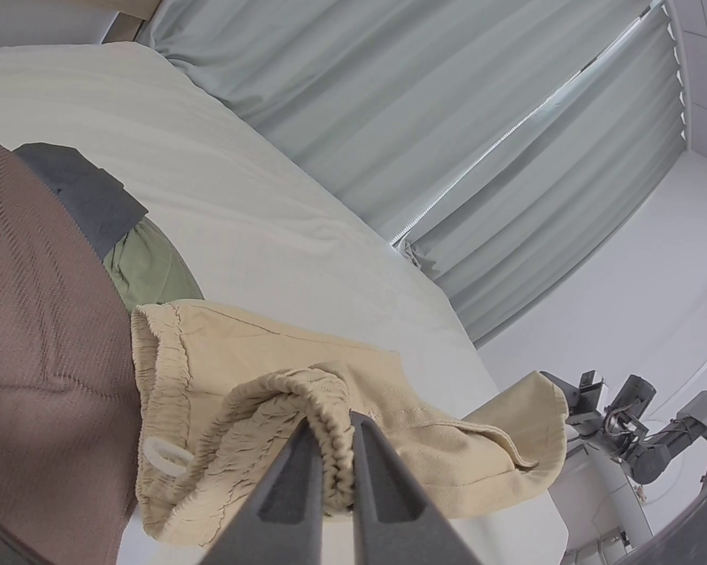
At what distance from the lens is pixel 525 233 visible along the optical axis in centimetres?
155.4

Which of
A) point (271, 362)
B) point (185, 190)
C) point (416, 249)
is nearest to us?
point (271, 362)

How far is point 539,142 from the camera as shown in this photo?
1.176 meters

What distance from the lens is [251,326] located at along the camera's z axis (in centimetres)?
26.8

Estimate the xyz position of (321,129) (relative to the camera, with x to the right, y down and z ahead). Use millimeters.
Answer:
(-122, -612, 1015)

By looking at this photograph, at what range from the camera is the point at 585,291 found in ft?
5.821

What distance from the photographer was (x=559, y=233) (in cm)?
159.0

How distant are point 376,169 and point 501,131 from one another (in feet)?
2.104

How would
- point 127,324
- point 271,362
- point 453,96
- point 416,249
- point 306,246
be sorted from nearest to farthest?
point 127,324 → point 271,362 → point 306,246 → point 453,96 → point 416,249

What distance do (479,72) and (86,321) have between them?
4.597 ft

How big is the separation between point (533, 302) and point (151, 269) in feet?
7.869

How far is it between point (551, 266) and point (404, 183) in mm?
1343

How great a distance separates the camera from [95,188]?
6.94 inches

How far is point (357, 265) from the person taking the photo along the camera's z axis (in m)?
0.764

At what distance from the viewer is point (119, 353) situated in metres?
0.141

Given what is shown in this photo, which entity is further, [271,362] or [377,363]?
[377,363]

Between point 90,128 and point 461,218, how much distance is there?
1498mm

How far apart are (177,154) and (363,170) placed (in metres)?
0.885

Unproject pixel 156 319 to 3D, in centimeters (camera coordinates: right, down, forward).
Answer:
(-13.3, 2.6, 16.0)

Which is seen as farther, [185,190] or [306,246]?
[306,246]

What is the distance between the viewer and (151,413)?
0.418 feet

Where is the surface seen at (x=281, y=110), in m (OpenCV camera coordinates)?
(-0.269, -0.665, 0.936)

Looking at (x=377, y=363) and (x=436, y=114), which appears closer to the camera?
(x=377, y=363)
